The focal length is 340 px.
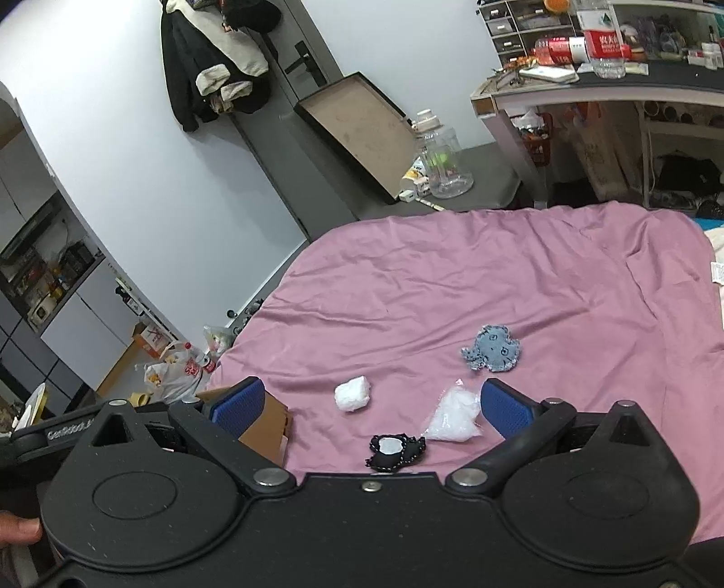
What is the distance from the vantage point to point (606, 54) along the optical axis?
32.3cm

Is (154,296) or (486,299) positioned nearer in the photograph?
(486,299)

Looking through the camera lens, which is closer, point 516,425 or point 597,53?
point 516,425

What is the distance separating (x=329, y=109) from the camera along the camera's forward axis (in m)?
0.896

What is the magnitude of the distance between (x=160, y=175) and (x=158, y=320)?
2.525 feet

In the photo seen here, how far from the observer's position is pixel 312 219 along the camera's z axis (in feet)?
5.987

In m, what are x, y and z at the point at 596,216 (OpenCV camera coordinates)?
(0.372, -0.135, 0.457)

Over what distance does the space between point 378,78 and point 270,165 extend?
850 mm

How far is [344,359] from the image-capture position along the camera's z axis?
51.8 cm

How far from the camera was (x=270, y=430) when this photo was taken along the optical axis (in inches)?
16.44

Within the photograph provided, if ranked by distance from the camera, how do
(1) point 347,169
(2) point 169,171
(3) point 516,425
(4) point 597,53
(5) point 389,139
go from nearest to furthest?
1. (3) point 516,425
2. (4) point 597,53
3. (1) point 347,169
4. (5) point 389,139
5. (2) point 169,171

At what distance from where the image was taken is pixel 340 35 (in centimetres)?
91.4

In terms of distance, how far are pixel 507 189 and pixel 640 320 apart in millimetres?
496

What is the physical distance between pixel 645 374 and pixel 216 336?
1.553 m

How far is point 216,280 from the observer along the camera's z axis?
1554 millimetres

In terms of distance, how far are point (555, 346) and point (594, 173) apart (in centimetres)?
61.5

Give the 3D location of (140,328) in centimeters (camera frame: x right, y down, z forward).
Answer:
(-141.3, 18.4, 171.1)

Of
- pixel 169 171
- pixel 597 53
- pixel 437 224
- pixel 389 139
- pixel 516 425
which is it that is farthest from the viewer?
pixel 169 171

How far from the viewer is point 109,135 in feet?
3.385

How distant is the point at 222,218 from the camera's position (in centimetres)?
154.7

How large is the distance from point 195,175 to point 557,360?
5.409 ft

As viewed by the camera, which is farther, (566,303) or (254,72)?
(254,72)

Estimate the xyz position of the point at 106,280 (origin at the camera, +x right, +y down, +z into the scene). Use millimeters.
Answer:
(-2003, -135, 1973)
